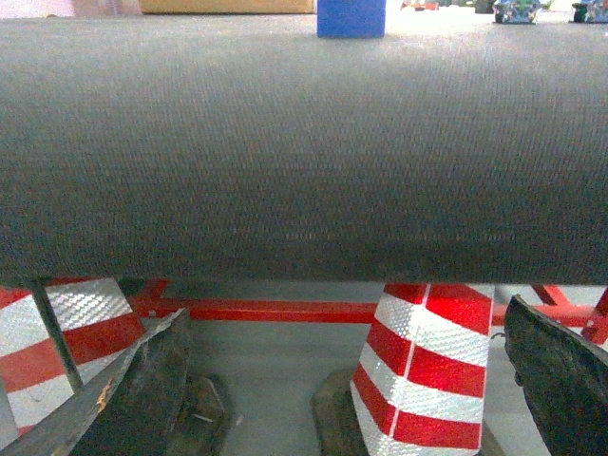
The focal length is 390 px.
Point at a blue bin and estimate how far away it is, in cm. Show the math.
Pixel: (340, 18)
Edge pixels: (317, 19), (385, 19)
Size in the image = 385 − 317 = 68 px
Actual size ≈ 4.4 cm
Distance = focal length × actual size ÷ size in the image = 390 × 4.4 ÷ 68 = 25.2 cm
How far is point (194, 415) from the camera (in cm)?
80.0
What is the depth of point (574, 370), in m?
0.079
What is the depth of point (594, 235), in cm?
13.2
